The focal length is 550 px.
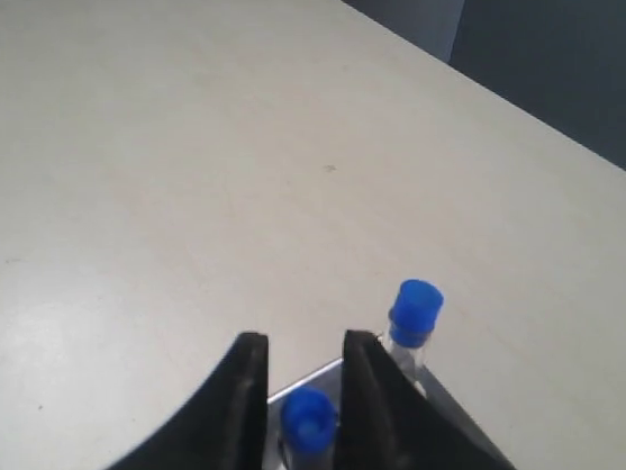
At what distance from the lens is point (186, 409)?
0.277 feet

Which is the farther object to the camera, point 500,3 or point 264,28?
point 500,3

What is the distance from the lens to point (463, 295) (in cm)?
30.8

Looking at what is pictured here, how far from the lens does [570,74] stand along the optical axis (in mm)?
750

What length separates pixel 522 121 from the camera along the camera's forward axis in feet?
1.475

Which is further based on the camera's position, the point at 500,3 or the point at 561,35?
the point at 500,3

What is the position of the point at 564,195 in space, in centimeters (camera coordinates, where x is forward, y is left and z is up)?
(38.1, -17.2, 2.7)

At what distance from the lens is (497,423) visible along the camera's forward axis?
0.254 metres

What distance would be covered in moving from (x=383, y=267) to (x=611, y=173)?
0.675 ft

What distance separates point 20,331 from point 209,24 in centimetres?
37.6

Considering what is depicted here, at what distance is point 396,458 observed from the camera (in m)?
0.072

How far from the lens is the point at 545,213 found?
1.199ft

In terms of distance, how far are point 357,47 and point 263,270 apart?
30.6 centimetres

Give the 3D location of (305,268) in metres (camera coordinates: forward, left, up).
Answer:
(0.314, 0.004, -0.019)

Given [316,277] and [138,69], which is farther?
[138,69]

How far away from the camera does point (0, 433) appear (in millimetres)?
234

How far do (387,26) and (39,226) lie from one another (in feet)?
2.898

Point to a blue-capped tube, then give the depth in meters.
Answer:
(309, 415), 0.116 meters
